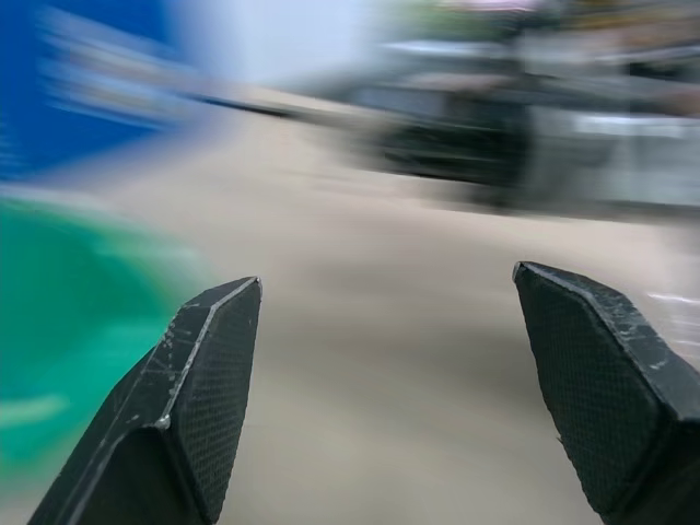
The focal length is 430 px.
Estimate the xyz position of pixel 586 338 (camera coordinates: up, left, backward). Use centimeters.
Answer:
(-1.2, -4.0, -7.2)

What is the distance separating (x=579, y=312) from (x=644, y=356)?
13 mm

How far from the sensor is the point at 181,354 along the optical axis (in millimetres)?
65

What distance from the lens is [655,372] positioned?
0.060 meters

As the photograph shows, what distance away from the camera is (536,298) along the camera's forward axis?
0.302ft

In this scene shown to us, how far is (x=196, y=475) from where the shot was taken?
0.063m

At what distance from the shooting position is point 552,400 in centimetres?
8.4

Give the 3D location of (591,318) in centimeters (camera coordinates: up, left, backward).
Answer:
(-0.9, -4.0, -7.1)

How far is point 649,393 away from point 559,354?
23 millimetres

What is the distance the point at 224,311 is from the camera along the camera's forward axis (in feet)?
0.250

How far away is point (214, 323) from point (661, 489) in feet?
0.233

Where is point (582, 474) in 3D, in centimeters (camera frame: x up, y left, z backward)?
(-3.7, -4.0, -7.4)

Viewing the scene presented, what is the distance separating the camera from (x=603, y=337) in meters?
0.068

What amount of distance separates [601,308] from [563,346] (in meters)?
0.012

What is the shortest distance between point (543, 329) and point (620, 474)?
31 millimetres

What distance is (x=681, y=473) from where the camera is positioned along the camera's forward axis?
0.058m

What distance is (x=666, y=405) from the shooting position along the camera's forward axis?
56mm

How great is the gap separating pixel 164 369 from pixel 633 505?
73 millimetres
